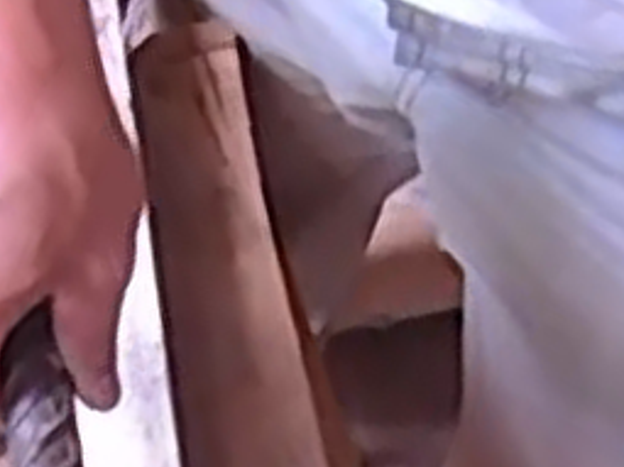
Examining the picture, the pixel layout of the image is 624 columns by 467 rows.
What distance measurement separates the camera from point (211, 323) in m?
0.709

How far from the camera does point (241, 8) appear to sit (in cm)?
75.4

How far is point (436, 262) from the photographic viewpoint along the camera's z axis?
52.46 inches

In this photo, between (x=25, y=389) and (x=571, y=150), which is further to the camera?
(x=571, y=150)

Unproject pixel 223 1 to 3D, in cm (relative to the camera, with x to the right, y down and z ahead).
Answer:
(-3.8, -10.0, 76.0)

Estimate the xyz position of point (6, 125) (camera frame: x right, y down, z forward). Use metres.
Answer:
(-0.091, -0.032, 0.515)

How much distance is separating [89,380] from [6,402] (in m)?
0.028

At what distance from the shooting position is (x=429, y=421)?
1.331 meters

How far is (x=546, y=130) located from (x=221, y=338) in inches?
6.47

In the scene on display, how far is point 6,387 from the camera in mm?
551

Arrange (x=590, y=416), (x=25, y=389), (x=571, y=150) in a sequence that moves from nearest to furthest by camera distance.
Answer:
1. (x=25, y=389)
2. (x=571, y=150)
3. (x=590, y=416)

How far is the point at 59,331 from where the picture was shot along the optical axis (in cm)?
54.9

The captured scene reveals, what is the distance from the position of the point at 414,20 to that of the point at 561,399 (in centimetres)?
21.1

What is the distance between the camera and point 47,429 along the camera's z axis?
0.545 m

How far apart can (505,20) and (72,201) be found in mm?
135

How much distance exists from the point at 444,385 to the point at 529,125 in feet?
2.390

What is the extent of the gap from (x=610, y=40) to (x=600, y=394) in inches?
9.67

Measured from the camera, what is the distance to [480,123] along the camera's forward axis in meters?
0.658

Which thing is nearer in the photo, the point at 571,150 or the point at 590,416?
the point at 571,150

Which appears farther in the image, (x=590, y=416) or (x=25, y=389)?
(x=590, y=416)

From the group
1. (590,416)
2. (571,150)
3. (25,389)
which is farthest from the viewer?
(590,416)

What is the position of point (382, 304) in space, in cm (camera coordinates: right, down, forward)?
(5.3, 5.4, 133.9)

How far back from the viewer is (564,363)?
2.283ft
